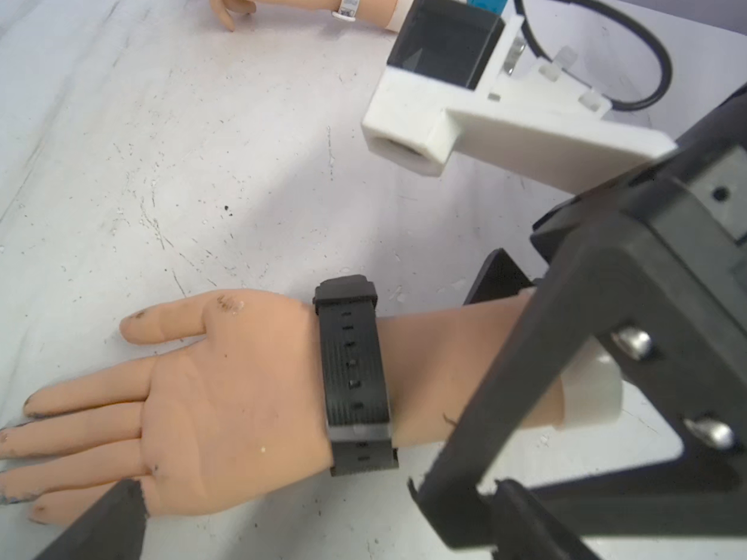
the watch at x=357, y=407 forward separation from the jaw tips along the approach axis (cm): 4.7
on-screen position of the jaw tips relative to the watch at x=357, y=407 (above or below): below
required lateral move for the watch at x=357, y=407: right
